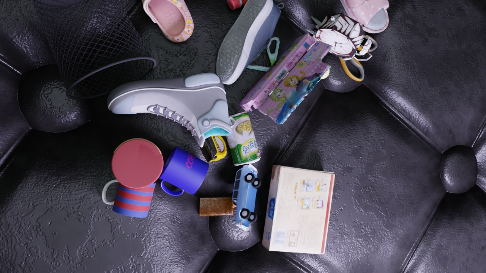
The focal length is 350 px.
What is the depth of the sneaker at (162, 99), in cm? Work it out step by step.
Edge pixels: (107, 107), (226, 93)
Actual size across the line of sight ≈ 25.8 cm
Size in the image = √((226 - 107)² + (107 - 93)²) = 120 px
Distance from the camera = focal length × actual size / size in the image = 350 × 25.8 / 120 = 75.2 cm
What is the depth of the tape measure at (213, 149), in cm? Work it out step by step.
Edge pixels: (213, 135), (213, 161)
Actual size across the line of sight ≈ 6.1 cm
Size in the image = 161 - 135 = 26 px
Distance from the camera = focal length × actual size / size in the image = 350 × 6.1 / 26 = 82.1 cm
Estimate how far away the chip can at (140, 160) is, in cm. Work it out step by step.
Edge pixels: (111, 163), (163, 163)
Actual size across the line of sight ≈ 10.5 cm
Size in the image = 163 - 111 = 52 px
Distance from the camera = focal length × actual size / size in the image = 350 × 10.5 / 52 = 70.7 cm
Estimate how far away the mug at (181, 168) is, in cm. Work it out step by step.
Edge pixels: (192, 155), (171, 195)
Actual size across the line of sight ≈ 10.4 cm
Size in the image = √((192 - 171)² + (195 - 155)²) = 45 px
Distance from the camera = focal length × actual size / size in the image = 350 × 10.4 / 45 = 80.9 cm
